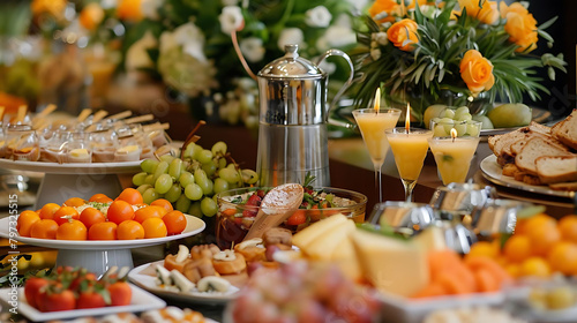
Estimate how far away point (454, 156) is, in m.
1.78
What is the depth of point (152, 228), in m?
1.83
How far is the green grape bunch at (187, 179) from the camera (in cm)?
210.5
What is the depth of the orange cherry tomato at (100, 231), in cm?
181.5
